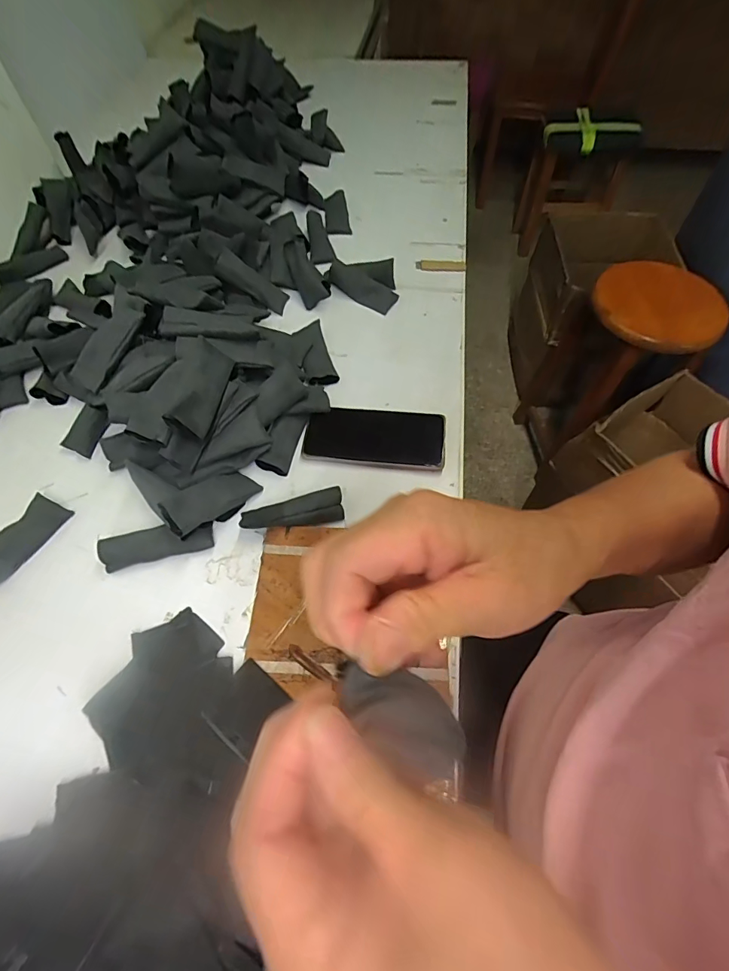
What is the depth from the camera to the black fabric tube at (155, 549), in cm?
43.5
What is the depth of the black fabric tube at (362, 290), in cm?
63.8
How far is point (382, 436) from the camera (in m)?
0.50
